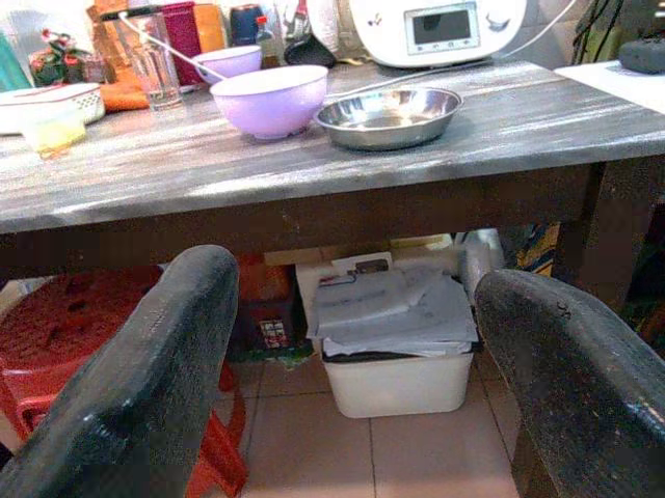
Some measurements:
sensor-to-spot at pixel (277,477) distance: 36.1 in
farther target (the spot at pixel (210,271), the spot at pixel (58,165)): The spot at pixel (58,165)
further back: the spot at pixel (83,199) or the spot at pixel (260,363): The spot at pixel (260,363)
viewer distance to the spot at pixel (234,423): 35.9 in
